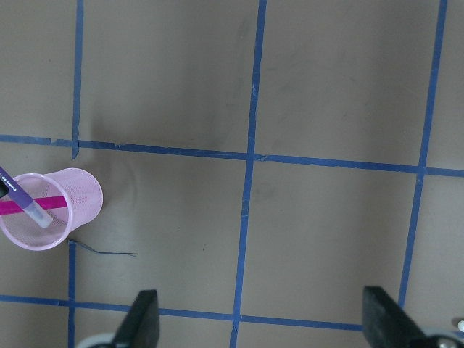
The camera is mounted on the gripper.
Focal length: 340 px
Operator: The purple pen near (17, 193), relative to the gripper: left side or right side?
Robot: Left.
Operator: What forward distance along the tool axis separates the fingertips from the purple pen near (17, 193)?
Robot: 19.2 centimeters.
